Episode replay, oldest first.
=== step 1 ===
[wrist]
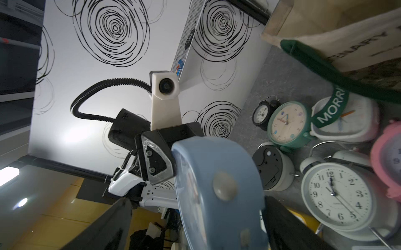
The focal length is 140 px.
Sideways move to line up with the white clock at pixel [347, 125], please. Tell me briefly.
Looks like 28.7 cm right.
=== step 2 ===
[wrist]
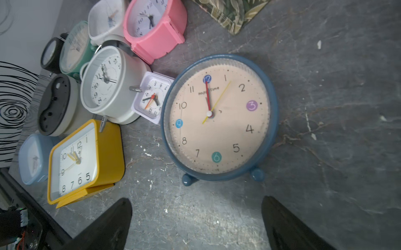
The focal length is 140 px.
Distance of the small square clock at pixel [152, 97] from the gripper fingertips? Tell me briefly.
About 14.3 cm from the small square clock at pixel [152, 97].
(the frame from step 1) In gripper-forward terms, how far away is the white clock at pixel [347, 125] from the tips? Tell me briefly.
17.9 cm more.
